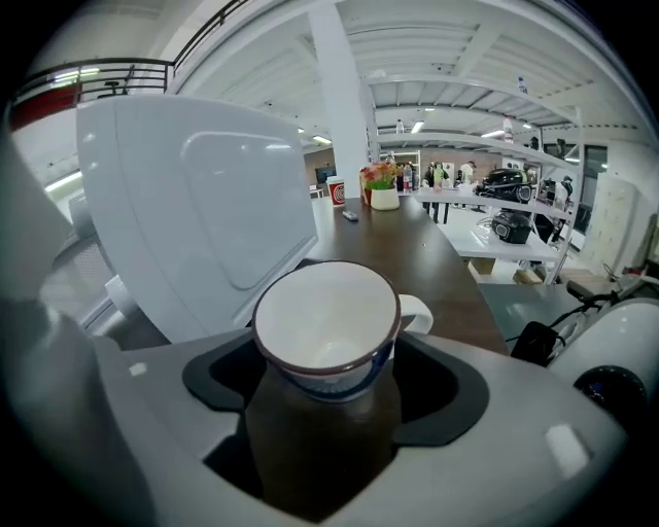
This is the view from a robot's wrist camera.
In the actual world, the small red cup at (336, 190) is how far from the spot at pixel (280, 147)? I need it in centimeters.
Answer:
51.4
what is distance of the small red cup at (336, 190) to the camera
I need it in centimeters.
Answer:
68.0
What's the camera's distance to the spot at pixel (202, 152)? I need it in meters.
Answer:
0.101
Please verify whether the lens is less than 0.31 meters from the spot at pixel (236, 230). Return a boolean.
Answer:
True
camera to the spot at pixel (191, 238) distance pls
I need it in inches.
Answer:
4.1
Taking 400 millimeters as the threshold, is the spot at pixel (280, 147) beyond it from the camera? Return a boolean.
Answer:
False
